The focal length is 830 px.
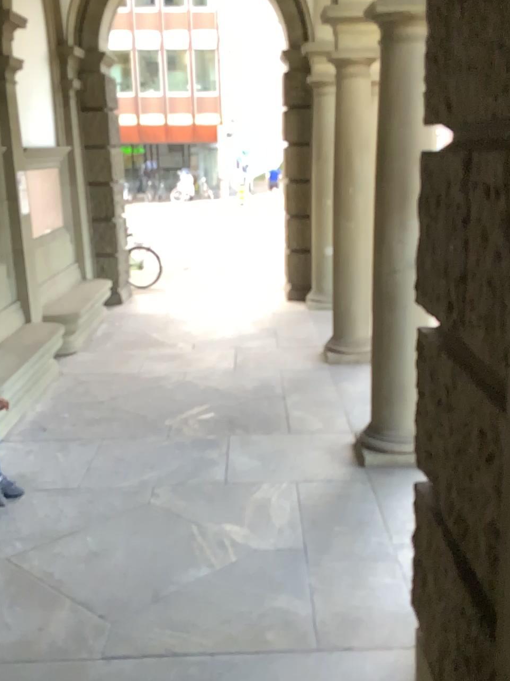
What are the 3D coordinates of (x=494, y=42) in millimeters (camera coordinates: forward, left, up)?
(1648, -480, 594)

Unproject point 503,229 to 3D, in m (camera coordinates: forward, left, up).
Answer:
(1.58, -0.48, 0.21)

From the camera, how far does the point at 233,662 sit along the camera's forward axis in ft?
12.2

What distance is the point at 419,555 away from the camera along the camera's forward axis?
255 cm

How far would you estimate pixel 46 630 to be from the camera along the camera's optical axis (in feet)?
13.1

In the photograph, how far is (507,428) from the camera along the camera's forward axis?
5.03 feet

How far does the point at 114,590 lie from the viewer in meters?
4.31

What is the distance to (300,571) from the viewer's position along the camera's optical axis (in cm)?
444

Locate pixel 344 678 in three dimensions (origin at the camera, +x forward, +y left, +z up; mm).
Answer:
(3538, -383, -1446)

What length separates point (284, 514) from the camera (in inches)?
195

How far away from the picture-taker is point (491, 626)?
170 cm

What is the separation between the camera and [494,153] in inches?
64.4
